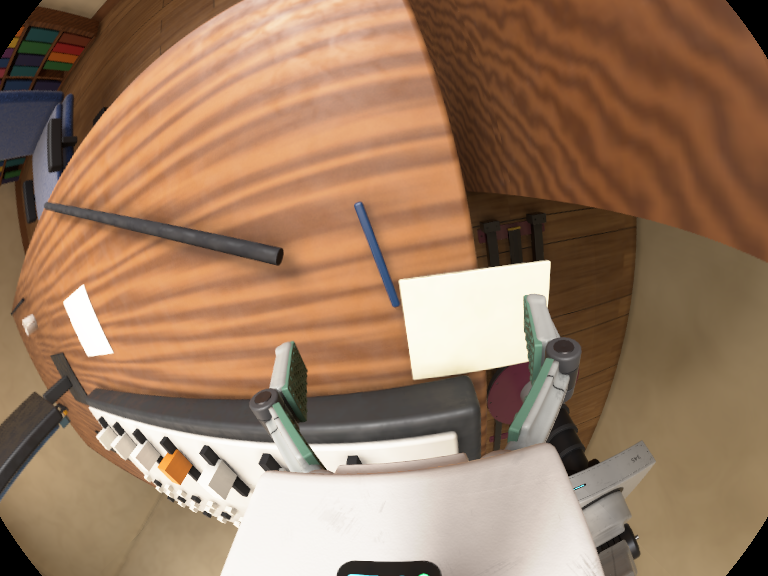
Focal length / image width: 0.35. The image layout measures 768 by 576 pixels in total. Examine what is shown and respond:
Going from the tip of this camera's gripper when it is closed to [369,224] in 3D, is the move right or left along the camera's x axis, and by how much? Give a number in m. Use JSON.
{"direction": "left", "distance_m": 0.033}

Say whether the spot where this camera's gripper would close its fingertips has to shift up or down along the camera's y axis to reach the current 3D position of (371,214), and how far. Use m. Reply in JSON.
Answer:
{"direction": "up", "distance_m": 0.122}

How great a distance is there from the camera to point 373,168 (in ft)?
1.02

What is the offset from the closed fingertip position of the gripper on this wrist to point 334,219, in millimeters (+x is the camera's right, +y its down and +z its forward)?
(-79, -118, 182)

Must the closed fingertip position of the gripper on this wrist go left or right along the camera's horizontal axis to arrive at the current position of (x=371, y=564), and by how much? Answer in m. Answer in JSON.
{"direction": "left", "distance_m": 0.017}

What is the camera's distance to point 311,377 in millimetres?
434

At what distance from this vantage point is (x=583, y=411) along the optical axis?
4.651 ft

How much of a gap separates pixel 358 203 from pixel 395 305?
0.14 meters

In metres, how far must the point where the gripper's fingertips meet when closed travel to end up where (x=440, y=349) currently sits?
0.25

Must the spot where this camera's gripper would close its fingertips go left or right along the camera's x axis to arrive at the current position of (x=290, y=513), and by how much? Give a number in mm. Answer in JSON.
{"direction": "left", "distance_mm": 36}

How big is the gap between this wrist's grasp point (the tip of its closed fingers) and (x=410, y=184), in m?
0.23

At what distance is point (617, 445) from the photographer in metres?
1.17

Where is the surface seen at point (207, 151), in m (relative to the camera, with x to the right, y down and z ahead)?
(-0.262, -0.203, 0.304)

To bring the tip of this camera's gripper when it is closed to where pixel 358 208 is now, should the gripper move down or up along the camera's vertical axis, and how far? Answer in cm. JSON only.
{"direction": "up", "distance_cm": 12.7}

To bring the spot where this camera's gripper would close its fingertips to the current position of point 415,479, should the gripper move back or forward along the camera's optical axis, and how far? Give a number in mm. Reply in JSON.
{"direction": "back", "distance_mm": 106}

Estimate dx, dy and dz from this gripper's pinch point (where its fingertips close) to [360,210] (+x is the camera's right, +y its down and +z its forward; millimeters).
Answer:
(-44, -125, 168)

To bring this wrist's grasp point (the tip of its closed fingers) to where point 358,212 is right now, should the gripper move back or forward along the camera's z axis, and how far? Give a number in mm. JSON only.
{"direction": "forward", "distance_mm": 169}

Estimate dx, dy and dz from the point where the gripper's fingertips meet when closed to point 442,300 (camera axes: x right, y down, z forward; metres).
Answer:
(0.065, -0.012, 0.205)
